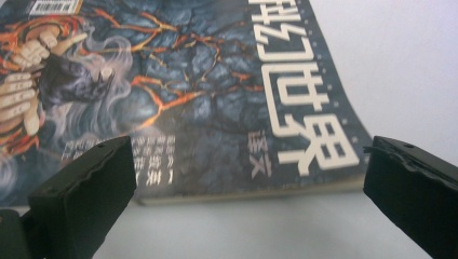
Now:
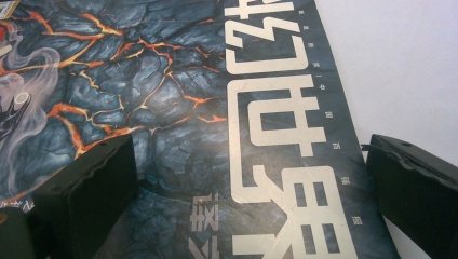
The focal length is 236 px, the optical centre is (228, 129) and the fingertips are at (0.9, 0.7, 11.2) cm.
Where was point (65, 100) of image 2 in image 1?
[142, 74]
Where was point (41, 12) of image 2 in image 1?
[105, 10]
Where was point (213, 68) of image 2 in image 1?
[249, 56]
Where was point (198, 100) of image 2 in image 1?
[242, 76]
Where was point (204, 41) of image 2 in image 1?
[240, 37]
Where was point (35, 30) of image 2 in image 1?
[104, 23]
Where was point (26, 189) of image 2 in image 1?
[125, 131]
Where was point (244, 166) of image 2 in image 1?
[279, 116]
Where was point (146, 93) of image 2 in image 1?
[204, 71]
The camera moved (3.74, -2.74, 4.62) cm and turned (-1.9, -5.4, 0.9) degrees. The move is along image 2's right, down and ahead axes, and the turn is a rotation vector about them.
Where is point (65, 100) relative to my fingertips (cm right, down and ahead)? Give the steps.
Match in image 1: (142, 74)
Lens distortion: small
Corrected for the turn = (142, 74) rotated by (1.9, 5.4, -0.9) degrees = (165, 69)
Parallax in x = 165 - 65 = 100 px
Pixels from centre = 165 - 228 = -63 px
Depth = (focal length * move right - pixels from centre * move ahead) / parallax = (236 * 3.74 - (-63) * 4.62) / 100 = (882.64 - (-291.06)) / 100 = 1173.7 / 100 = 11.7 cm
Right of the camera = (x - centre x) * depth / focal length = (65 - 228) * 11.7 / 236 = -8.1 cm
Down from the camera = (y - centre y) * depth / focal length = (100 - 129) * 11.7 / 236 = -1.4 cm
From the fingertips = (right, down, depth) - fingertips = (-8.1, -1.4, 11.7) - (0.9, 0.7, 11.2) = (-9.0, -2.1, 0.5) cm
Would closing now pinch that exact spot? no
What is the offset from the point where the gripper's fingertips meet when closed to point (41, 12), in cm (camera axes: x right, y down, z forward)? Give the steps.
Match in image 1: (105, 10)
Lens distortion: small
Corrected for the turn = (105, 10) rotated by (1.9, 5.4, -0.9) degrees = (128, 7)
Parallax in x = 128 - 41 = 87 px
Pixels from centre = 128 - 228 = -100 px
Depth = (focal length * move right - pixels from centre * move ahead) / parallax = (236 * 3.74 - (-100) * 4.62) / 87 = (882.64 - (-462)) / 87 = 1344.64 / 87 = 15.5 cm
Right of the camera = (x - centre x) * depth / focal length = (41 - 228) * 15.5 / 236 = -12.3 cm
Down from the camera = (y - centre y) * depth / focal length = (12 - 129) * 15.5 / 236 = -7.7 cm
From the fingertips = (right, down, depth) - fingertips = (-12.3, -7.7, 15.5) - (0.9, 0.7, 11.2) = (-13.2, -8.4, 4.3) cm
Would closing now pinch that exact spot? no
